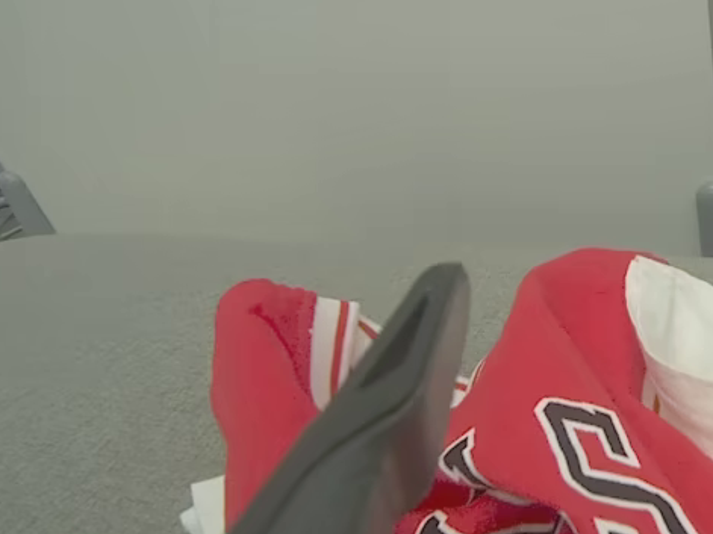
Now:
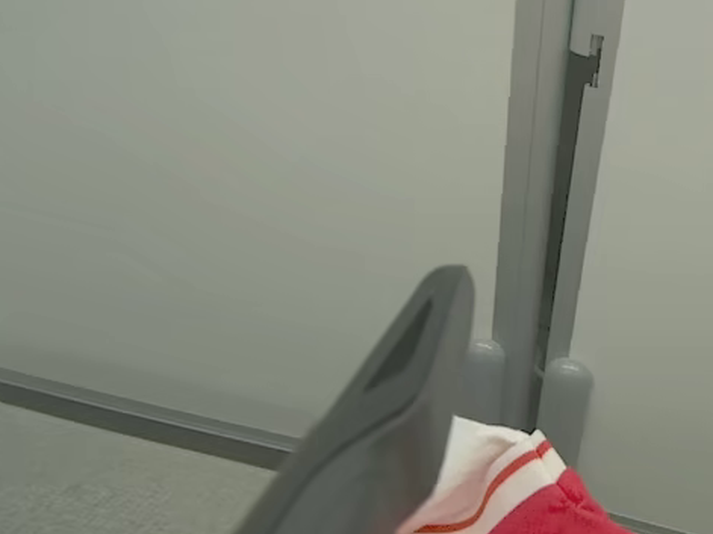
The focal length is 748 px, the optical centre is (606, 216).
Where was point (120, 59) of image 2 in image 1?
[387, 16]
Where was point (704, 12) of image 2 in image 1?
out of view
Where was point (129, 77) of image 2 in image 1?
[396, 29]
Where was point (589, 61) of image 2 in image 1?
out of view
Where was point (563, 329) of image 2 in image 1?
out of view
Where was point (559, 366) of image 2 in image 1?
out of view
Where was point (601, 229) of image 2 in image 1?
out of view
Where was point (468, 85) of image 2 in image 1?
out of view
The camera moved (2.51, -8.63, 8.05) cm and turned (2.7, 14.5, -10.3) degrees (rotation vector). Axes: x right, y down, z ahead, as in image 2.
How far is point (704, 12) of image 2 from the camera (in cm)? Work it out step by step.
In image 1: out of view, so can't triangulate
Depth ≈ 46.7 cm
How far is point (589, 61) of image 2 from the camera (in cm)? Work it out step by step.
In image 1: out of view, so can't triangulate
Depth ≈ 50.0 cm
